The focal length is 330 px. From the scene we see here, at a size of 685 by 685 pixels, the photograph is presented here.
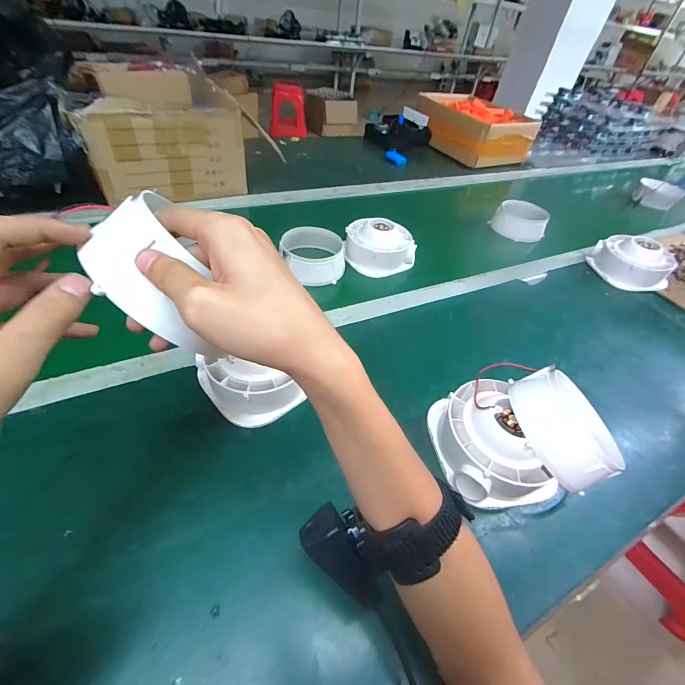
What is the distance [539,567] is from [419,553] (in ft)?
0.70

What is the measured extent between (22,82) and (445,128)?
1.08m

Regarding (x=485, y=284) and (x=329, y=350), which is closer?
(x=329, y=350)

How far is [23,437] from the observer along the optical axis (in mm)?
335

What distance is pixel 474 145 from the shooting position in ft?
3.37

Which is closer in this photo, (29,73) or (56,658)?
(56,658)

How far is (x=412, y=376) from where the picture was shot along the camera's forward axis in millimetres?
467

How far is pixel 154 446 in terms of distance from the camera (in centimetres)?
35.9

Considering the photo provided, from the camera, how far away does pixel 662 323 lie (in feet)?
1.98

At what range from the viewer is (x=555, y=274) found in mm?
701

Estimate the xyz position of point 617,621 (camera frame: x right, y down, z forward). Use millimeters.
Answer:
(718, 729, 866)

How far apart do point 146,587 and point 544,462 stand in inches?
14.92

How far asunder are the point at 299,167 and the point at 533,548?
0.97 meters

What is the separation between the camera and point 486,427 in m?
0.36

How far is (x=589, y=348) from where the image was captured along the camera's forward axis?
53.3cm

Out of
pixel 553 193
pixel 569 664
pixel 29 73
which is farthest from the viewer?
pixel 553 193

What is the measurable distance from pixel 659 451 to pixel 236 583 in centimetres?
52.9

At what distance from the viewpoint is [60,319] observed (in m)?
0.17

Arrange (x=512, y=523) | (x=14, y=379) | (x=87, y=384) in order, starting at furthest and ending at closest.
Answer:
(x=87, y=384)
(x=512, y=523)
(x=14, y=379)

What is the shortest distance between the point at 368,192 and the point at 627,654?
1.33 m

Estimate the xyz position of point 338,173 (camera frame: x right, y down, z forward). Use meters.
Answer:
(-0.011, -0.475, 0.932)

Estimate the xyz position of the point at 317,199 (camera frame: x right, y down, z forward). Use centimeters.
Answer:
(-6.2, -35.5, 82.3)

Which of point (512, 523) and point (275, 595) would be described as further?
point (512, 523)
